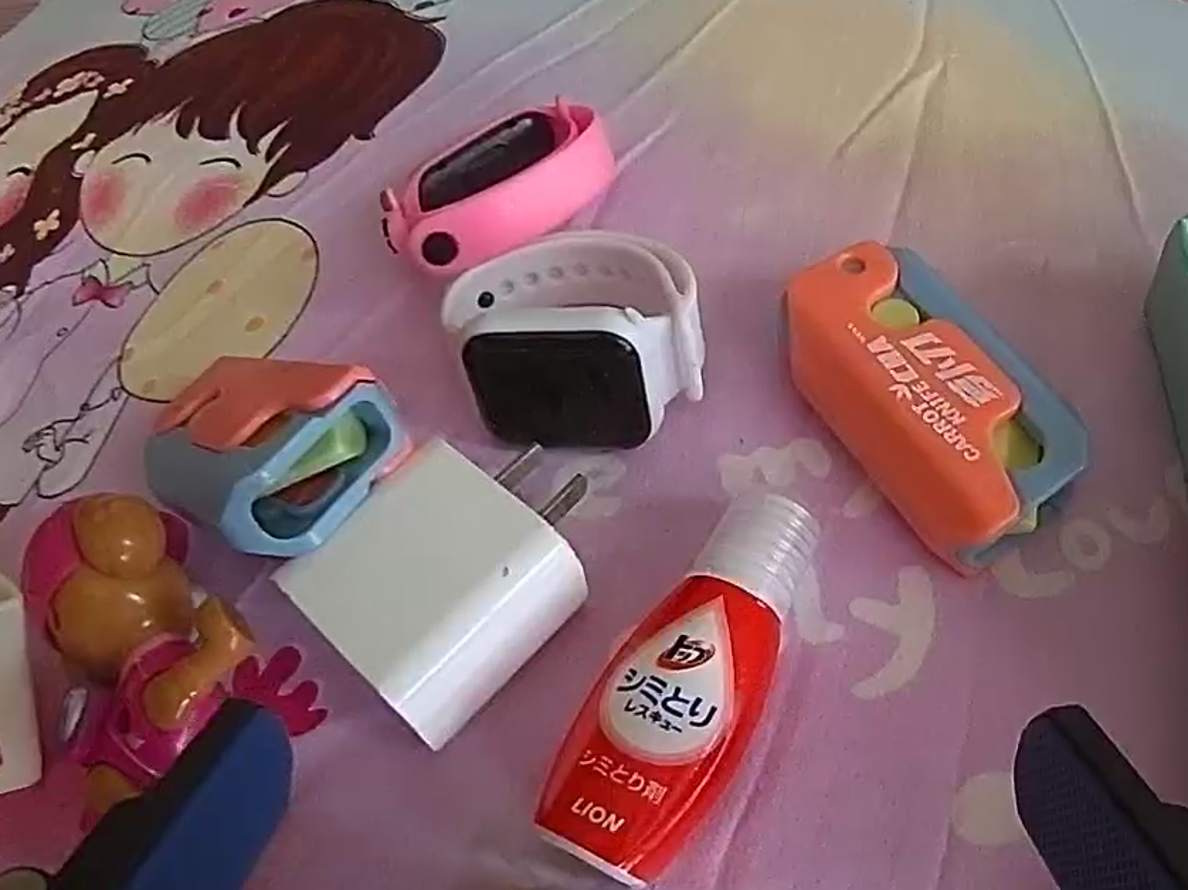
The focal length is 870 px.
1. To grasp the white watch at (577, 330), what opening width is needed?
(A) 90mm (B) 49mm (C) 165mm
B
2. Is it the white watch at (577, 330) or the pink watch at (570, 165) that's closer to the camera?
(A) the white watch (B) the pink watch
A
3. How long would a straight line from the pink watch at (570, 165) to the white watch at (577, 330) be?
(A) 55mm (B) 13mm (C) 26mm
A
